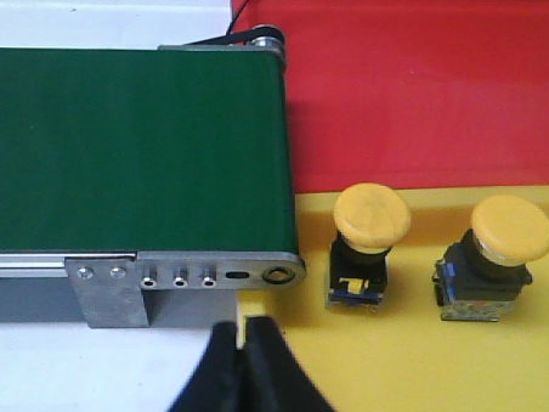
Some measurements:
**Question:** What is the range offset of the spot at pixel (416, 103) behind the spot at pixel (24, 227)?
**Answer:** around 17.1 centimeters

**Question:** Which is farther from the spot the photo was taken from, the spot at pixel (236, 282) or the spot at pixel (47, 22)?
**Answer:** the spot at pixel (47, 22)

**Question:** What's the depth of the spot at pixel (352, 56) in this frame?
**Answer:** around 48.1 centimeters

